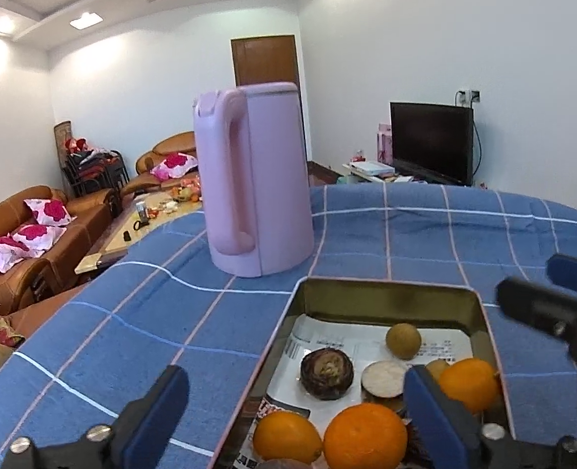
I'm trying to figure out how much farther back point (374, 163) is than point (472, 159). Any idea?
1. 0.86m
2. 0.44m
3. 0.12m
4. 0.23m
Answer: 1.
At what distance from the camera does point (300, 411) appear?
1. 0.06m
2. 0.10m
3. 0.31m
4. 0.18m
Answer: 4.
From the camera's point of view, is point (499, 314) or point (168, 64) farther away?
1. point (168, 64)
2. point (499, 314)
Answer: 1.
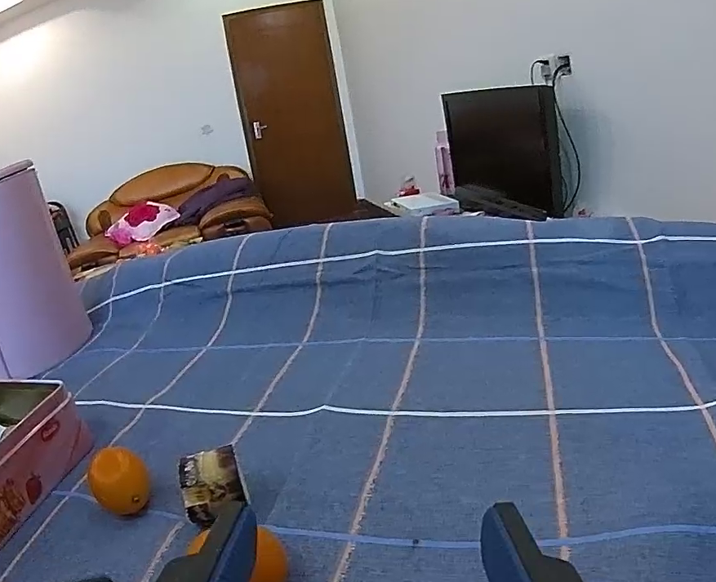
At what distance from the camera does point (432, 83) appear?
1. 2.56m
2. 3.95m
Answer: 1.
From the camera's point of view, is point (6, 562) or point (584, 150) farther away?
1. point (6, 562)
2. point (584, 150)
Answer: 2.
